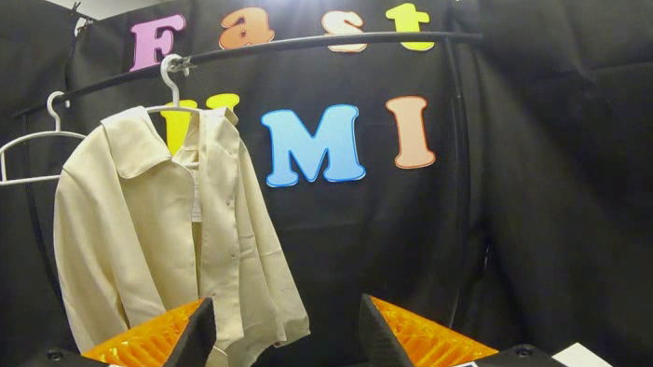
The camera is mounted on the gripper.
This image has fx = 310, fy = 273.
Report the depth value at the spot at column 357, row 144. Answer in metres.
1.050 metres.
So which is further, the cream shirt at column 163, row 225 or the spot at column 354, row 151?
The spot at column 354, row 151.
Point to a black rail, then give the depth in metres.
column 284, row 43, 0.382 metres
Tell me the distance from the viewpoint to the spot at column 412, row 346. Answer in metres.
0.099 metres.
